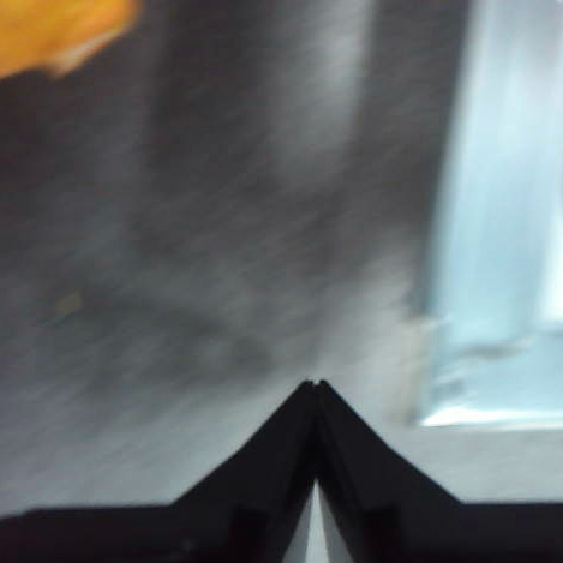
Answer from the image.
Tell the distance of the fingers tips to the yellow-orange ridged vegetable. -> 0.092 metres
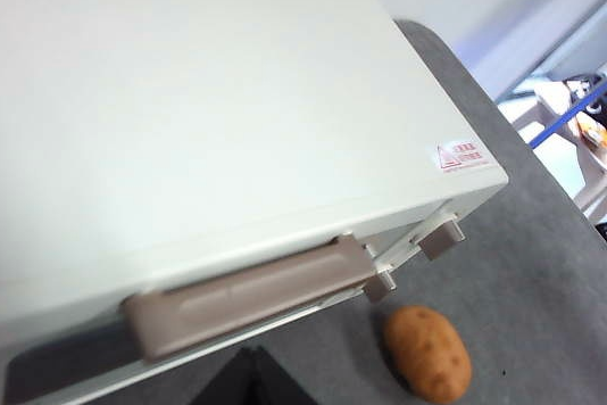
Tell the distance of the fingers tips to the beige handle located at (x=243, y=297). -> 0.111 metres
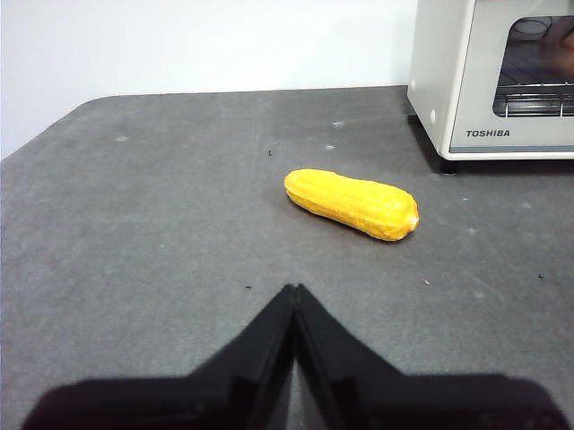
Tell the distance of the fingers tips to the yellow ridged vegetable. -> 0.230 metres
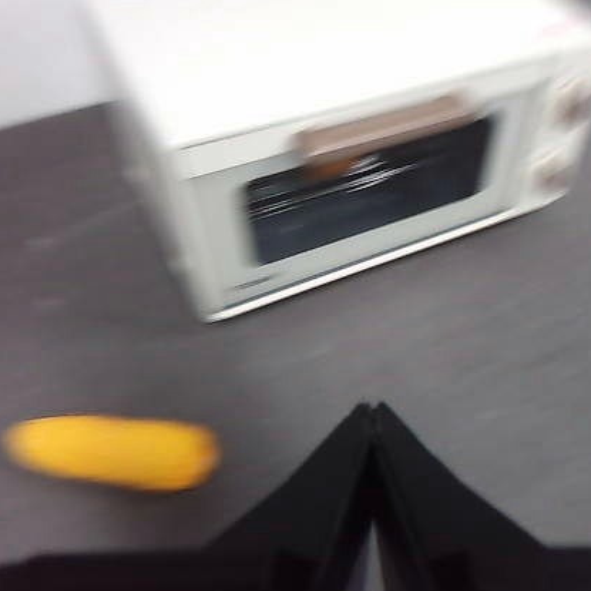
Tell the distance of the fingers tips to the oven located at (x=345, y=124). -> 0.336 metres
